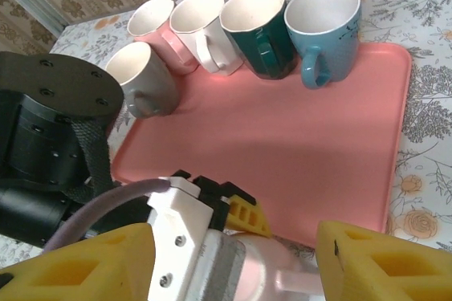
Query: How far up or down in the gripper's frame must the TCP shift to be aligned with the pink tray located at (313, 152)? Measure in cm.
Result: Down: 12.2 cm
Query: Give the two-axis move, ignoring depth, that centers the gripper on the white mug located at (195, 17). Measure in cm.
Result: Left: 4.9 cm; up: 1.1 cm
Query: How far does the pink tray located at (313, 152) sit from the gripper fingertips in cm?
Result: 29.1 cm
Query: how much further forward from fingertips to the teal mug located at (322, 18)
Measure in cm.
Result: 32.7 cm
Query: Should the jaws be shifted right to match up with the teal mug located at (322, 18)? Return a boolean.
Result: True
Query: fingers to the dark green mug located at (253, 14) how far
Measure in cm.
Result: 36.5 cm
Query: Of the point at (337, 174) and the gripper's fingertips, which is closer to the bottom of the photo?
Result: The gripper's fingertips
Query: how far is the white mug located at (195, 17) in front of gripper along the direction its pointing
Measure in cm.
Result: 39.9 cm
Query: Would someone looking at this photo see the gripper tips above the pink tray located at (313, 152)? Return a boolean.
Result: False
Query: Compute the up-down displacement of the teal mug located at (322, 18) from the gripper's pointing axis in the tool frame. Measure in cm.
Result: Up: 1.9 cm
